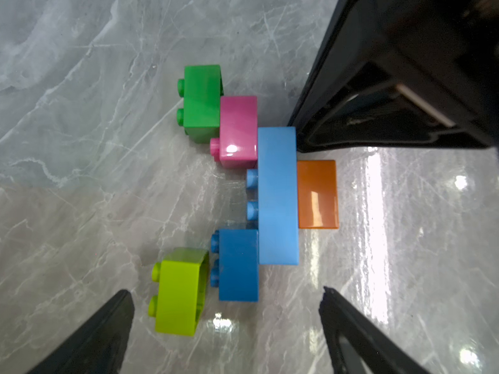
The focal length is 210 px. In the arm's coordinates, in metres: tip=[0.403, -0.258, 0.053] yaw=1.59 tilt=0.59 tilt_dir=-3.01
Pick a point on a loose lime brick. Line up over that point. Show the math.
Loose lime brick: at (180, 291)
Going straight down, the gripper lands at: (229, 293)
Error right in the picture ~ -0.025 m
Error up in the picture ~ 0.000 m
Picture right, in the arm's axes = (cos(yaw), sin(yaw)) = (cos(1.59), sin(1.59)) = (-0.019, 1.000)
Picture up, in the arm's axes = (-sin(yaw), cos(yaw)) = (-1.000, -0.019)
Move = error right * picture right + error up * picture up = -0.025 * (-0.019, 1.000) + 0.000 * (-1.000, -0.019) = (0.000, -0.025) m
New position = tip + move = (0.403, -0.258) + (0.000, -0.025) = (0.403, -0.283) m
Length of the move = sqrt(0.000**2 + (-0.025)**2) = 0.025 m
Already lined up (within 0.02 m)? 0.025 >= 0.02, so no
